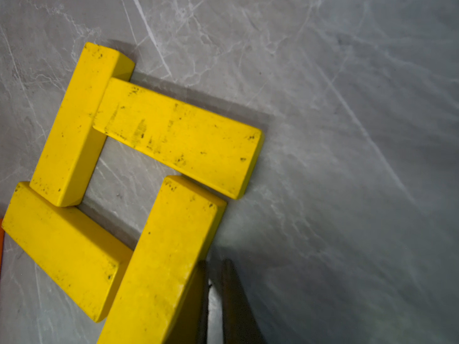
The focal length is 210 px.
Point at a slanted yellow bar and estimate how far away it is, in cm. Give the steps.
Location: (209, 146)
Edge pixels: (165, 164), (188, 104)
Size in the image = √((188 - 165)² + (164 - 104)²) = 64 px
Actual size ≈ 2.9 cm
Distance from the camera = focal length × actual size / size in the image = 210 × 2.9 / 64 = 9.5 cm
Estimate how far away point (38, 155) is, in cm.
15.3
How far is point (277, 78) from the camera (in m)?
0.103
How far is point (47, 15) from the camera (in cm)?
17.2
